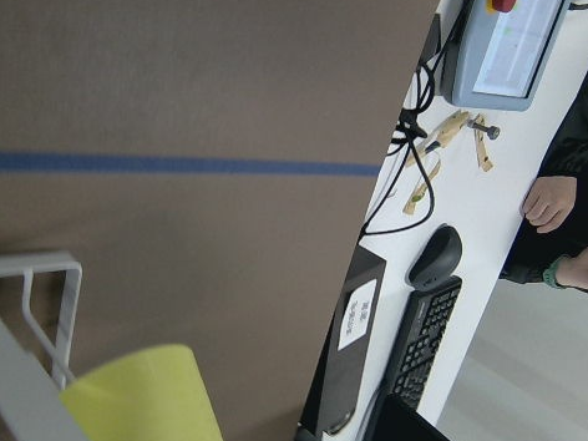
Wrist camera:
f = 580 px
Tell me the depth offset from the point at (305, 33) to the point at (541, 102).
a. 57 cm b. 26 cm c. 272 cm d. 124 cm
a.

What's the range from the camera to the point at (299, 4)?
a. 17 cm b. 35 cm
b.

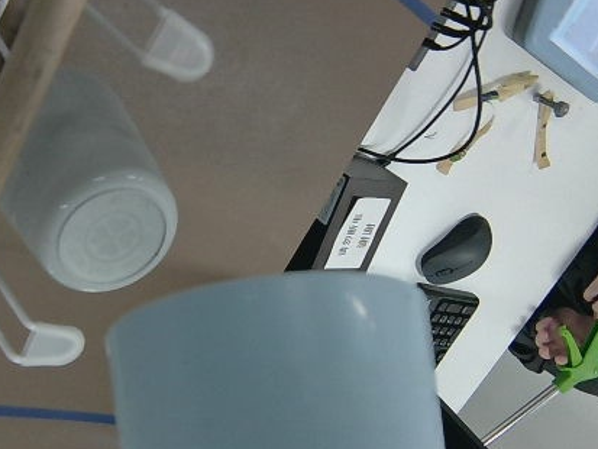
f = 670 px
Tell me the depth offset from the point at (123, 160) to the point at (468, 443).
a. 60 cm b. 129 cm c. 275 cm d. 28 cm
d.

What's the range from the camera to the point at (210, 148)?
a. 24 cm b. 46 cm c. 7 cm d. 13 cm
b.

